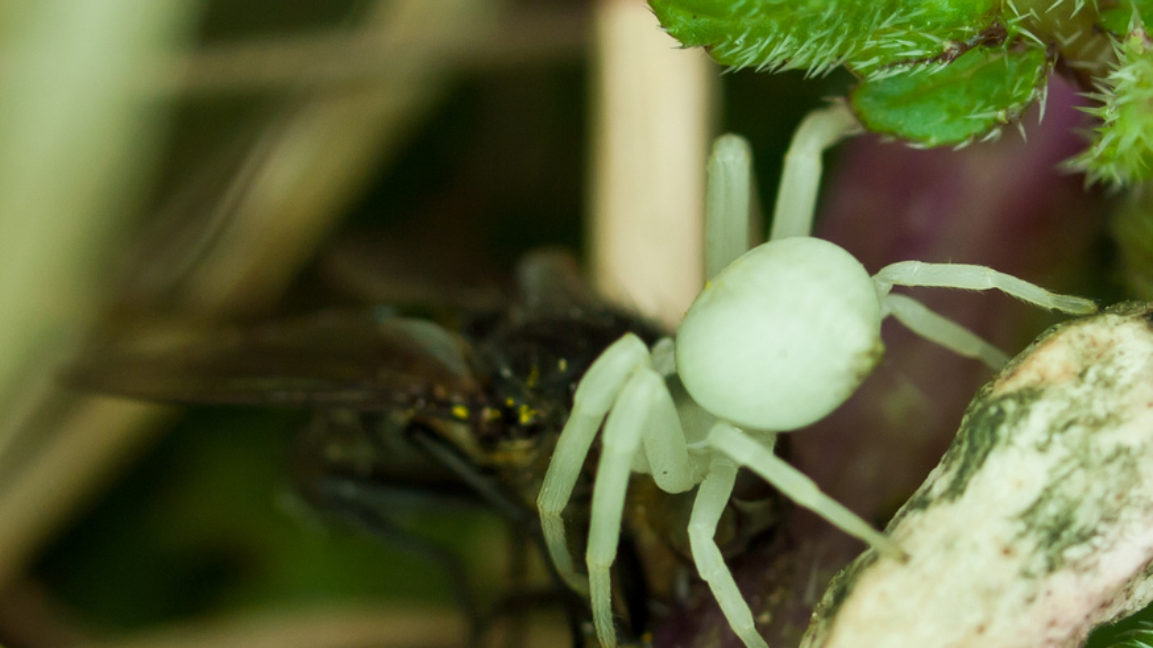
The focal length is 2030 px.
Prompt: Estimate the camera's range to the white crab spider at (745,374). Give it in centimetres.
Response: That's 3.5 centimetres.

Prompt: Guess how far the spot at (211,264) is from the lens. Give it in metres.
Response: About 0.056 metres.

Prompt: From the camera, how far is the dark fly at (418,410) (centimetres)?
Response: 4.0 centimetres.

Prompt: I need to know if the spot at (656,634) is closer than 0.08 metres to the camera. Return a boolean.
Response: true

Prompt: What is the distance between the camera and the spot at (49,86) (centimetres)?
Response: Roughly 5.5 centimetres from the viewpoint.

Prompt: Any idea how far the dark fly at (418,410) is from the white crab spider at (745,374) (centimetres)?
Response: ~0.8 centimetres

